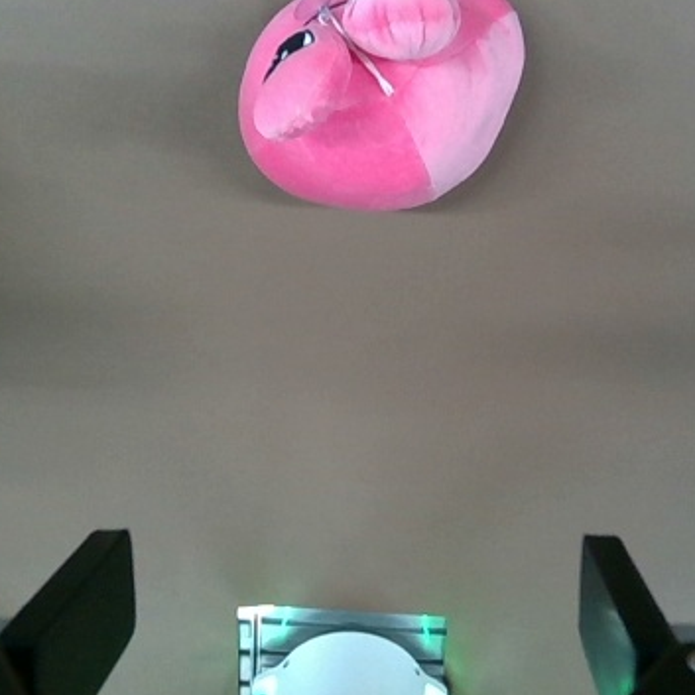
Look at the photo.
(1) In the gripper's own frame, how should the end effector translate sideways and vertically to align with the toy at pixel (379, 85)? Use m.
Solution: Shift 0.006 m left and 0.130 m up.
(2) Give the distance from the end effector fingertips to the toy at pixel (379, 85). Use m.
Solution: 0.277 m away.
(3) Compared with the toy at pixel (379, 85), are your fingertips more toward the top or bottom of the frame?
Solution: The fingertips are closer to the bottom edge than the toy at pixel (379, 85).
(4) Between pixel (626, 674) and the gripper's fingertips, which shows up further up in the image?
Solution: The gripper's fingertips are further up in the image.
